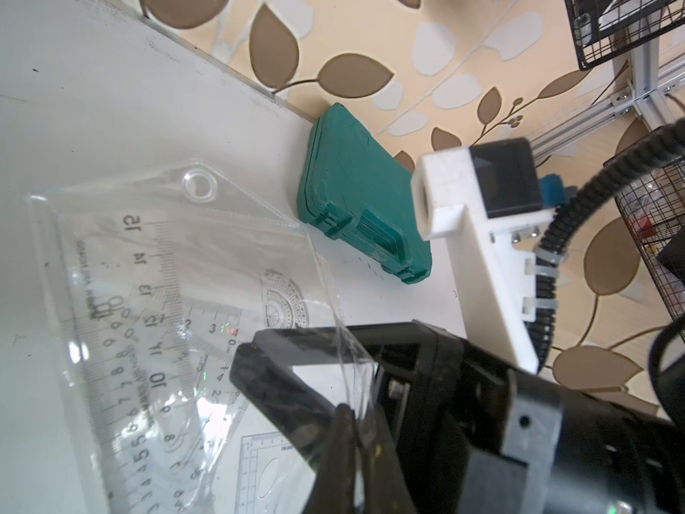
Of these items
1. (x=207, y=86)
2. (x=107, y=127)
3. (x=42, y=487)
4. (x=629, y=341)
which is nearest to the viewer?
(x=42, y=487)

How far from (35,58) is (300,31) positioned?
0.872 feet

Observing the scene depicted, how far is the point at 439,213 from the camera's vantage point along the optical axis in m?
0.12

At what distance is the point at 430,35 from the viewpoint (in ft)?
1.30

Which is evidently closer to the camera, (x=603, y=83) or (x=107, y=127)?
(x=107, y=127)

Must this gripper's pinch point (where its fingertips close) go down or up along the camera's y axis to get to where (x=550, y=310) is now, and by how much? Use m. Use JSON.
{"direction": "up", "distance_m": 0.029}

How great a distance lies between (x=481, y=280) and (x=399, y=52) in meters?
0.42

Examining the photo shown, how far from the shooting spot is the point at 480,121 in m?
0.56

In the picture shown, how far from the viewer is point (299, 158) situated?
0.42 meters

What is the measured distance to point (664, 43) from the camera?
0.44 metres

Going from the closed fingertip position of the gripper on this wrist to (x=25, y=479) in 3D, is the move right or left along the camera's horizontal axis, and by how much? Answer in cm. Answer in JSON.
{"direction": "left", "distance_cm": 18.9}

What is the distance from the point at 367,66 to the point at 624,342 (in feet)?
2.09

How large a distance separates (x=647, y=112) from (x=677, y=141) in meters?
0.66

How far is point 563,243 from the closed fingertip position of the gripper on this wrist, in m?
0.10

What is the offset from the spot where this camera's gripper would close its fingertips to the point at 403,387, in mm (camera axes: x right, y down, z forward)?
(19, -1, 19)

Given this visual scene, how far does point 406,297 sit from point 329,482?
0.44 meters

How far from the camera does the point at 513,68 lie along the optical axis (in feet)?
1.50

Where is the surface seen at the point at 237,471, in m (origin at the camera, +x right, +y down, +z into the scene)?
(-0.086, 0.168, 0.245)

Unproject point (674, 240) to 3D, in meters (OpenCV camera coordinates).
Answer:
(0.475, -0.022, 0.379)

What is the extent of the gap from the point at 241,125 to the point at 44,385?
29.7 centimetres

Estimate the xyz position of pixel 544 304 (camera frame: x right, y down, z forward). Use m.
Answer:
(0.085, 0.019, 0.114)

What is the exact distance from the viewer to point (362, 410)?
0.286 ft

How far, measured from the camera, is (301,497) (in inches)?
10.47

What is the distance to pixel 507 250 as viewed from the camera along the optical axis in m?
0.12

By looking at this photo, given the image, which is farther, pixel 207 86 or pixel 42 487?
pixel 207 86

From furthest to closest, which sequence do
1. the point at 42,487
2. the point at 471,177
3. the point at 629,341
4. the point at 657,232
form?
1. the point at 629,341
2. the point at 657,232
3. the point at 42,487
4. the point at 471,177

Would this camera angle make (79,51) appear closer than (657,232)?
Yes
